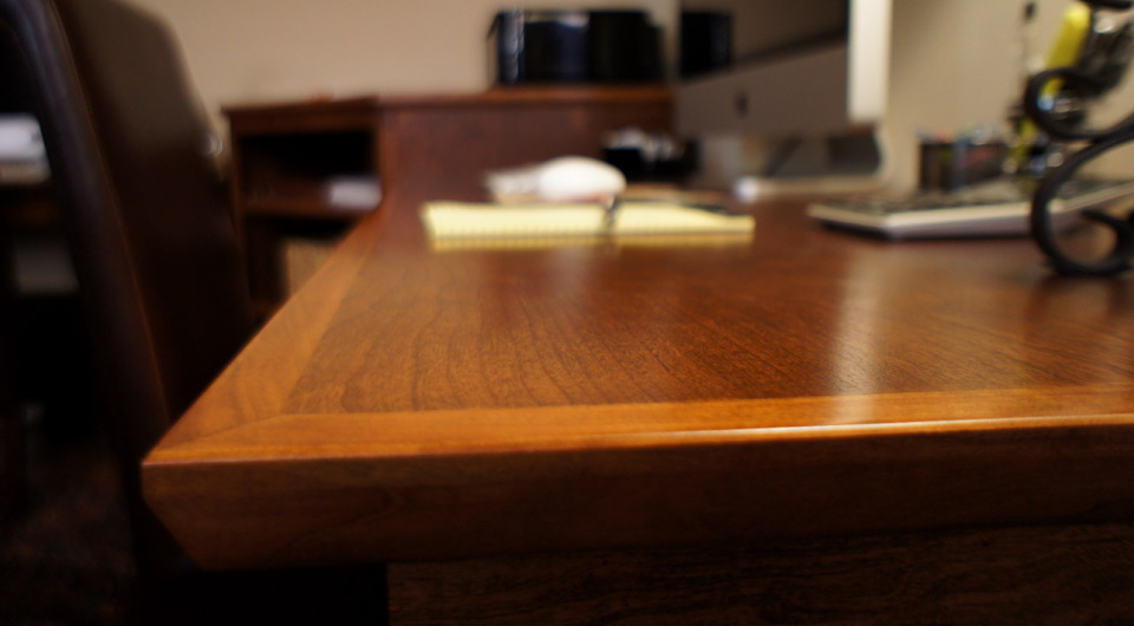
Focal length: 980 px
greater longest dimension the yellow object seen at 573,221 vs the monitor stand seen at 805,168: The yellow object
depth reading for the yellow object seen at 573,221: 77.7 centimeters
